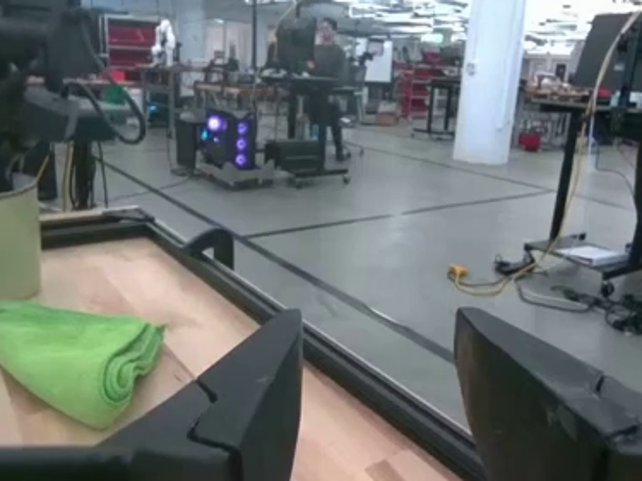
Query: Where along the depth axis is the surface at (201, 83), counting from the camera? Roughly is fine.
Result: around 494 centimetres
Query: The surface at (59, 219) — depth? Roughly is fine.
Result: around 80 centimetres
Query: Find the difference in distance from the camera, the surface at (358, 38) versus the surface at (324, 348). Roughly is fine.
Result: around 510 centimetres
